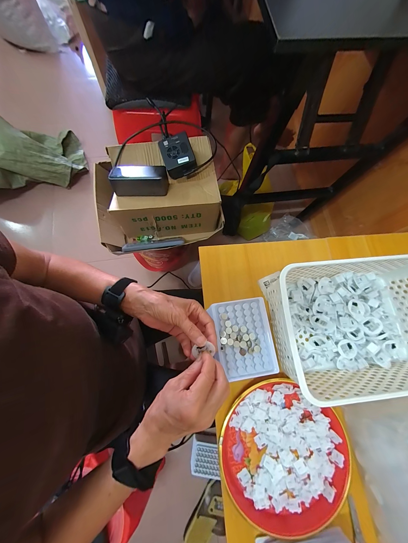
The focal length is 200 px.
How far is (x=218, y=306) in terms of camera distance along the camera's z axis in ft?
1.186

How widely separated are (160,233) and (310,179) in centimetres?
93.1

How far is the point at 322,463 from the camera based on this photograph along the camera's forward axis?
360mm

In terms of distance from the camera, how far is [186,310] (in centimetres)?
30.8

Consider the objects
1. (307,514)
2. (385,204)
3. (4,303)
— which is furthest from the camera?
(385,204)

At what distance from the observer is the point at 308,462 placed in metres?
0.354

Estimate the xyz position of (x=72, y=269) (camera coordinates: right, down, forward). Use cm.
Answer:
(-20.9, -0.4, 31.6)

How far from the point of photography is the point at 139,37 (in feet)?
1.381

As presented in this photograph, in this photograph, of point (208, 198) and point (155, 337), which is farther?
point (155, 337)

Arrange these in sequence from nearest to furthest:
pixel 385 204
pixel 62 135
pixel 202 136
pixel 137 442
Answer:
pixel 137 442 < pixel 202 136 < pixel 385 204 < pixel 62 135

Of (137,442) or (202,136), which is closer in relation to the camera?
(137,442)

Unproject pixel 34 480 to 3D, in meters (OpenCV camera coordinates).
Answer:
(-0.147, 0.181, 0.173)

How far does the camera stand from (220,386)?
0.244 metres

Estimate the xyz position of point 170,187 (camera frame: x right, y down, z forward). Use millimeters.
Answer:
(-86, -212, 500)

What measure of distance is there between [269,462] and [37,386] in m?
0.386

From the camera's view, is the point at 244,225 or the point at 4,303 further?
the point at 244,225

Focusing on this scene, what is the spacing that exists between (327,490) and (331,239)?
46.5 cm

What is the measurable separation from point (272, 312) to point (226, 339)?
4.49 inches

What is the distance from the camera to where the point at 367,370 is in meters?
0.375

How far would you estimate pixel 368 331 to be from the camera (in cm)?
39.3

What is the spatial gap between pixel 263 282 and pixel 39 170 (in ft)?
3.402

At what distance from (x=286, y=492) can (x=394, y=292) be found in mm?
431

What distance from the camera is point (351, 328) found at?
38.5 cm
